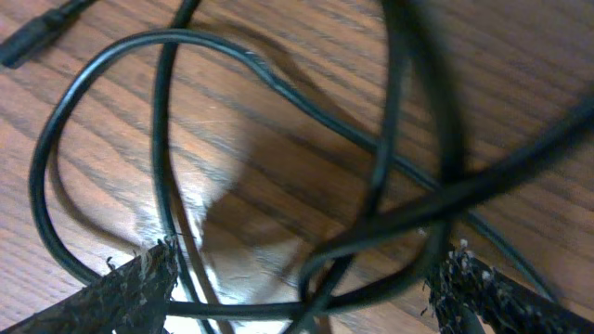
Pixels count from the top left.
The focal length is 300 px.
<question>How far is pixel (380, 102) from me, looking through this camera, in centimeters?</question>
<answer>11.0 centimeters.</answer>
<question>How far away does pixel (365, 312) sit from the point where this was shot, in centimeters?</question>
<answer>11.4 centimeters.</answer>
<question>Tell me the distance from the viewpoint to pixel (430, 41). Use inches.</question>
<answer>4.2 inches.</answer>
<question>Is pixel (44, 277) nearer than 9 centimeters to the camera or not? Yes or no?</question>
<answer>No.</answer>
